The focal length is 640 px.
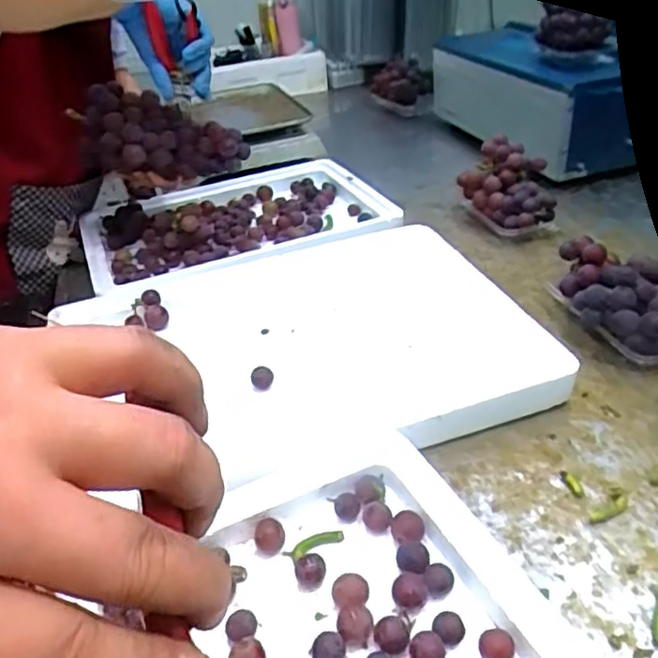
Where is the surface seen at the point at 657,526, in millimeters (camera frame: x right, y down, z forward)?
(267, 160, 516)

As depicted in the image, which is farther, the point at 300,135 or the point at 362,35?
the point at 362,35

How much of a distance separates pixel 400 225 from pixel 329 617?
58.1 cm

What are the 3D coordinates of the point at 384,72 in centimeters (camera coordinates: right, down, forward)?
(13.0, -59.6, 147.8)

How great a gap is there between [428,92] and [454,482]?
1.115 m

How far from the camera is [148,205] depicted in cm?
107.8

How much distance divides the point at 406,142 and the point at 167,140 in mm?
726

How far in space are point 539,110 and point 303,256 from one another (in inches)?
21.34

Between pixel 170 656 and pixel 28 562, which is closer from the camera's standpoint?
pixel 28 562

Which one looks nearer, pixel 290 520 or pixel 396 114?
pixel 290 520

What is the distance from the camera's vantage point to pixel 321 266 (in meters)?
0.826

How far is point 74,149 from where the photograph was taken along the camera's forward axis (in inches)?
33.90

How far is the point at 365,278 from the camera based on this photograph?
2.619ft

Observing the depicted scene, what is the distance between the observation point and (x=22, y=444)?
13.4cm

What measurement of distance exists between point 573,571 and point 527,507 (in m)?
0.064

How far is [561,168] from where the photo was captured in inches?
40.59

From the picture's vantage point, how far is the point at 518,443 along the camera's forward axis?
60.2 cm

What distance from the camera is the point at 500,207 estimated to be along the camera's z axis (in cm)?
91.6

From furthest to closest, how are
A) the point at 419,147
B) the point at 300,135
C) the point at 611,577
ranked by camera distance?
1. the point at 419,147
2. the point at 300,135
3. the point at 611,577

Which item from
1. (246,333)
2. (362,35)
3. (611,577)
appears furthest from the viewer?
(362,35)

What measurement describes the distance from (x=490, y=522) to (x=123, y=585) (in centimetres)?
44.3

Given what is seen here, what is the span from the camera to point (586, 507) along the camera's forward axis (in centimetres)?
53.7

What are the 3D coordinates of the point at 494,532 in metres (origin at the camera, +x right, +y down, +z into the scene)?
(0.137, 0.168, 0.525)
